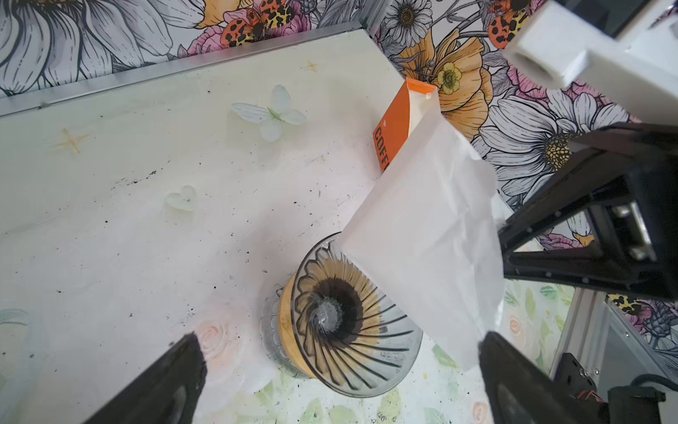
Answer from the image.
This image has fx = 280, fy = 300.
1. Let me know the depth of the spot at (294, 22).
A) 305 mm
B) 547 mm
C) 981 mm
B
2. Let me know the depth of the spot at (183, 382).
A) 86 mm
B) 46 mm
A
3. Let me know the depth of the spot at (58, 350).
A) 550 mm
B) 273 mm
B
